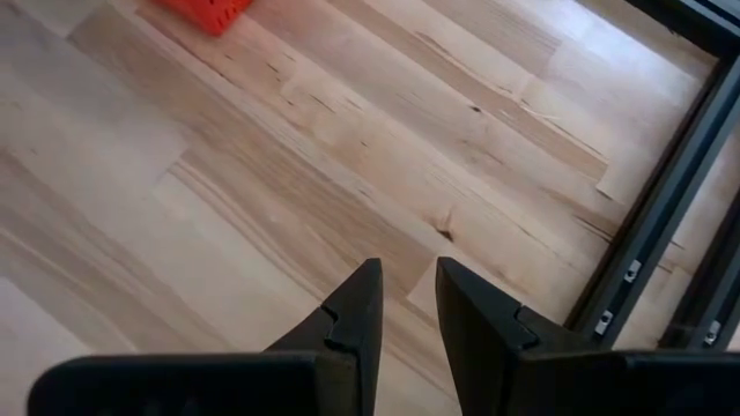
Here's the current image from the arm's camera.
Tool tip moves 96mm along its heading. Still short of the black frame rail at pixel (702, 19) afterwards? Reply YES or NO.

YES

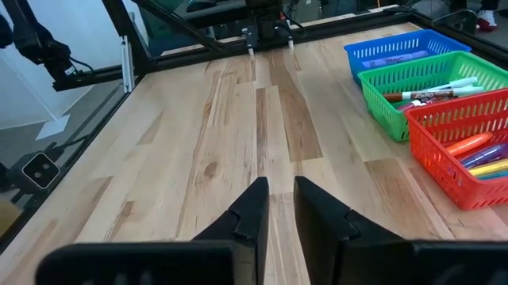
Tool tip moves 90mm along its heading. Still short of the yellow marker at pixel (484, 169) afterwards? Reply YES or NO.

YES

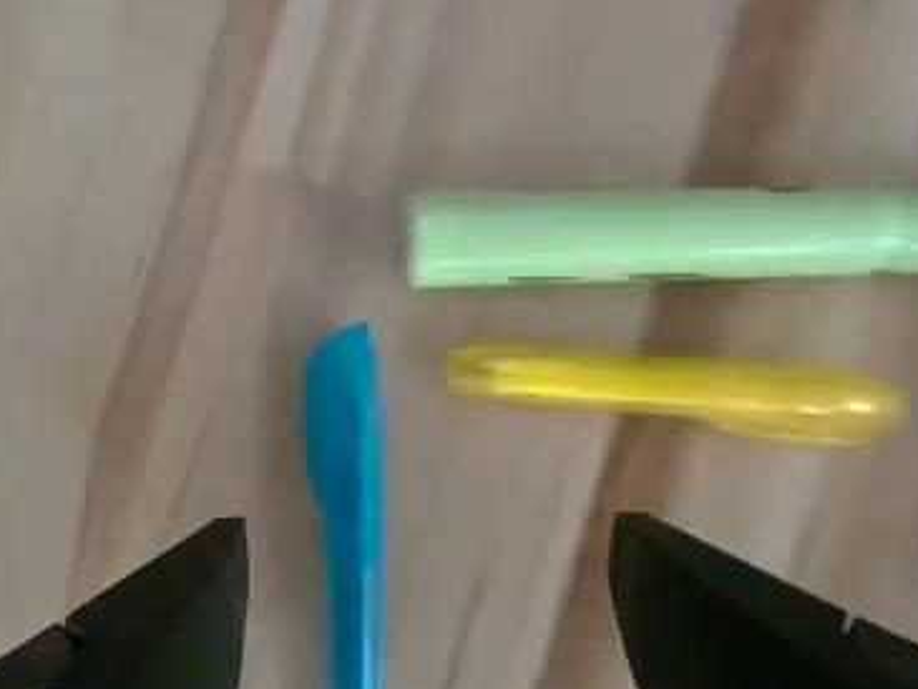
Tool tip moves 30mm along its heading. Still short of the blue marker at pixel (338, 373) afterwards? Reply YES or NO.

YES

